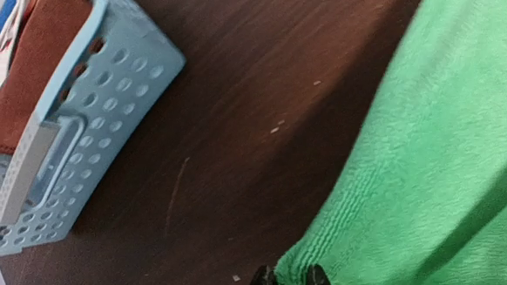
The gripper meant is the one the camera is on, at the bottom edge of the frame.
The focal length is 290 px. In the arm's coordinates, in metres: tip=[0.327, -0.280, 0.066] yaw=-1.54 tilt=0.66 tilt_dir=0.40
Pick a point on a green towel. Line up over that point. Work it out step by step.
Green towel: at (432, 234)
Where the gripper would land: (317, 247)
Gap right in the picture ≈ 0.056 m
Gap up in the picture ≈ 0.008 m
Picture right, in the arm's axes = (cos(yaw), sin(yaw)) = (cos(-1.54), sin(-1.54)) = (0.031, -1.000)
Picture up, in the arm's axes = (-sin(yaw), cos(yaw)) = (1.000, 0.031)
Move = gap right · picture right + gap up · picture up = 0.056 · (0.031, -1.000) + 0.008 · (1.000, 0.031) = (0.010, -0.056) m
Goal = tip + move = (0.327, -0.280) + (0.010, -0.056) = (0.337, -0.336) m
Distance to move = √(0.010² + (-0.056)²) = 0.057 m
Lined up before moving (within 0.02 m)? 0.057 ≥ 0.02, so no
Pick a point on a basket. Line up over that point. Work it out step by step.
Basket: at (85, 116)
Where the gripper would land: (317, 247)
Gap right in the picture ≈ -0.114 m
Gap up in the picture ≈ 0.066 m
Picture right, in the arm's axes = (cos(yaw), sin(yaw)) = (cos(-1.54), sin(-1.54)) = (0.031, -1.000)
Picture up, in the arm's axes = (-sin(yaw), cos(yaw)) = (1.000, 0.031)
Move = gap right · picture right + gap up · picture up = -0.114 · (0.031, -1.000) + 0.066 · (1.000, 0.031) = (0.062, 0.116) m
Goal = tip + move = (0.327, -0.280) + (0.062, 0.116) = (0.389, -0.164) m
Distance to move = √(0.062² + 0.116²) = 0.132 m
Lined up before moving (within 0.02 m)? 0.132 ≥ 0.02, so no
